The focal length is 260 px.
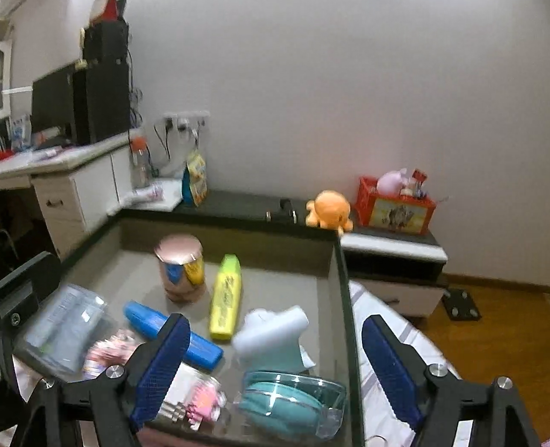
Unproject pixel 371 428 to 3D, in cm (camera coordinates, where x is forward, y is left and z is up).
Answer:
(14.0, -7.2, -14.8)

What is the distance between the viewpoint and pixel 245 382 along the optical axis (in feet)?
0.487

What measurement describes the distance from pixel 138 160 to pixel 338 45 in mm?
1039

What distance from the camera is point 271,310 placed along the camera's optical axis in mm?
246

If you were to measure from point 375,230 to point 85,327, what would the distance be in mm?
1048

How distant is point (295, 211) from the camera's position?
1094 mm

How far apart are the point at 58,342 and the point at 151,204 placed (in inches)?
37.99

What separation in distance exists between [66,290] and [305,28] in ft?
3.911

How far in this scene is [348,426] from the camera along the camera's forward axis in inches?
4.28

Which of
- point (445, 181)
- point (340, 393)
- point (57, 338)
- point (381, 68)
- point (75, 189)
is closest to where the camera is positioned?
point (340, 393)

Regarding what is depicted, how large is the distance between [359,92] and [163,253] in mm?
1091

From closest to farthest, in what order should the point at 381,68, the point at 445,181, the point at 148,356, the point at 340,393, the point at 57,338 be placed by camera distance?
the point at 148,356, the point at 340,393, the point at 57,338, the point at 381,68, the point at 445,181

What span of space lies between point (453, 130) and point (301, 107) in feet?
2.447

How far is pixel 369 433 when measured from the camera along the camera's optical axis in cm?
13.7

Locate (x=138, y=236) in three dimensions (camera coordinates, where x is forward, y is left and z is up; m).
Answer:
(0.307, 0.175, -0.014)

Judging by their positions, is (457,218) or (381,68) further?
(457,218)

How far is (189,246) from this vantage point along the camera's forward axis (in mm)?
241

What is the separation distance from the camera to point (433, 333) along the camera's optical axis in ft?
3.362

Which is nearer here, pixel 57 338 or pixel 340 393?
pixel 340 393

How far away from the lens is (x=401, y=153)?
1.103 metres

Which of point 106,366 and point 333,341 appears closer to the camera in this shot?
point 106,366

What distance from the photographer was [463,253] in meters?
1.285

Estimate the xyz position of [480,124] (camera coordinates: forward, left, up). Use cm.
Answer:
(95.2, -102.1, 53.1)
